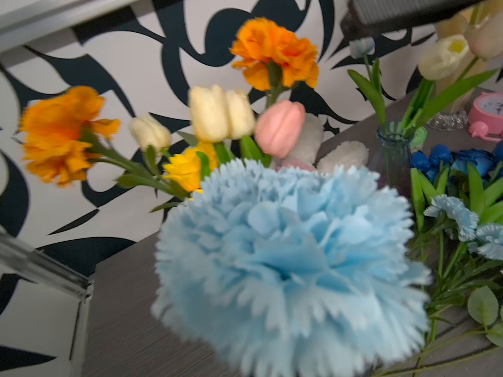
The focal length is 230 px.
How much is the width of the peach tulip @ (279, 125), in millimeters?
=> Probably around 35mm.
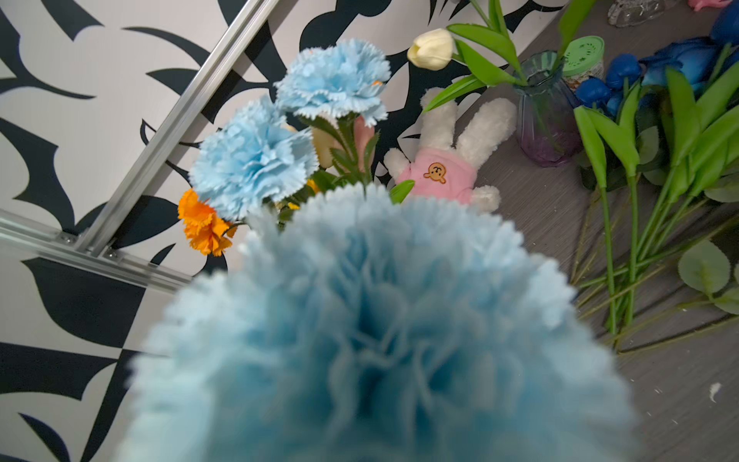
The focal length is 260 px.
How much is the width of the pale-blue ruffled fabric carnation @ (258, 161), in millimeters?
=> Probably around 58mm.
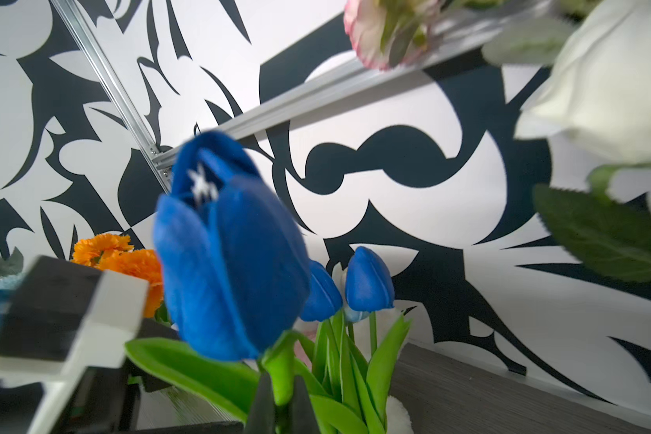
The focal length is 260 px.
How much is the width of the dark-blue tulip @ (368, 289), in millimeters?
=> Probably around 30mm.
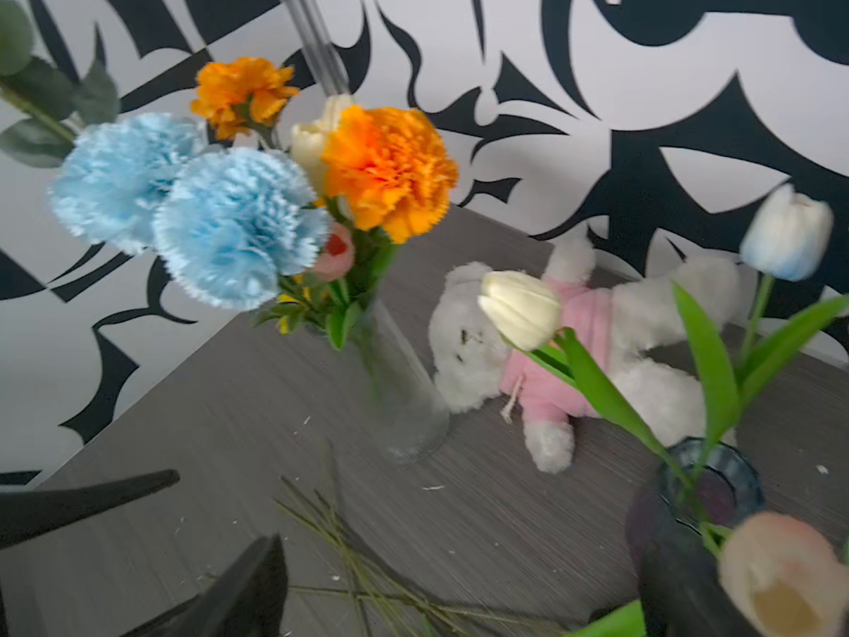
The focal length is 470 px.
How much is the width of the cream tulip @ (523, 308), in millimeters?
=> Probably around 43mm.
